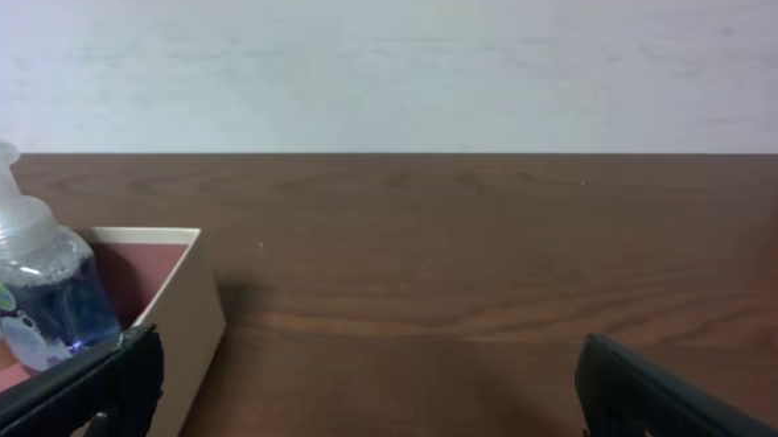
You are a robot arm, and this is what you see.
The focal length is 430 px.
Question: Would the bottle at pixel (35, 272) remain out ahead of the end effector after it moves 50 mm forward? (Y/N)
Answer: Y.

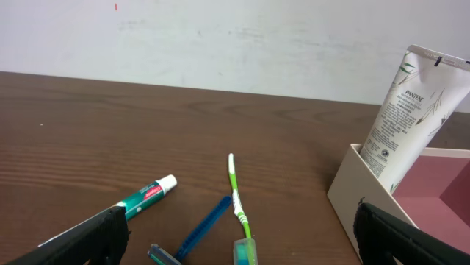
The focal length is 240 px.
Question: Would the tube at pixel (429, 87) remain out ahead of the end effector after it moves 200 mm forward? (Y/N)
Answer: N.

